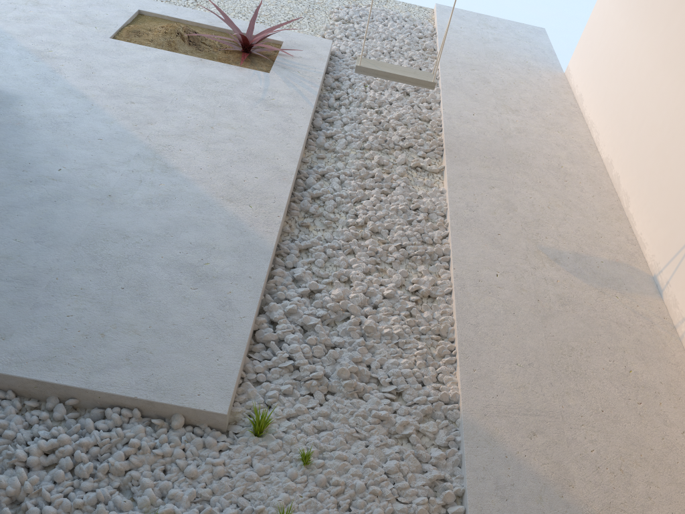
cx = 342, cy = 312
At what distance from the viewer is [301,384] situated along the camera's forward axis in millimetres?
2202

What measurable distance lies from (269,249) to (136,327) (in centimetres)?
69

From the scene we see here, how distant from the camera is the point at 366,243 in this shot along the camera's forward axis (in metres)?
2.84

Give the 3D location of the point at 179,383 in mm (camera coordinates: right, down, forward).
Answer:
(-550, 237, 1994)

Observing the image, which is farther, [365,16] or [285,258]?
[365,16]

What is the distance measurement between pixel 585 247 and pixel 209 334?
2060 mm

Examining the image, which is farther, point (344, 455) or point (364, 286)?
point (364, 286)

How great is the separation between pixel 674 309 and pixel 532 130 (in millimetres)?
1733

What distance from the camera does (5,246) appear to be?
229 centimetres

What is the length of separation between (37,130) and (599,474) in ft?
9.58

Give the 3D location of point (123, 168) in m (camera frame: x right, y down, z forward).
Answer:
(-1.03, -0.68, 2.78)

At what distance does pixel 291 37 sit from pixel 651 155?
2544 millimetres

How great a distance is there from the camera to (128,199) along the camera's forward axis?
8.61 ft

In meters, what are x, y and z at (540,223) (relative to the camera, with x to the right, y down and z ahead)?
(1.08, -0.49, 3.21)

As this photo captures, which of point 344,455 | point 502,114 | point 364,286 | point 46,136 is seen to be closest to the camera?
point 344,455

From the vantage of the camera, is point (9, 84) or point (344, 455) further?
point (9, 84)

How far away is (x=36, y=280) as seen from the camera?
2.20 m

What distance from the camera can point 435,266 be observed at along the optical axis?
2839 millimetres

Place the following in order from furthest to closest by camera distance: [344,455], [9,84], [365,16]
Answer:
1. [365,16]
2. [9,84]
3. [344,455]

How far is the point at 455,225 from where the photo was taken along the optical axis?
10.0 feet

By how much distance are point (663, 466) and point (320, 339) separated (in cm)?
137

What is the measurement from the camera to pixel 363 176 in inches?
130

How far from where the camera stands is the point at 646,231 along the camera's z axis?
319cm
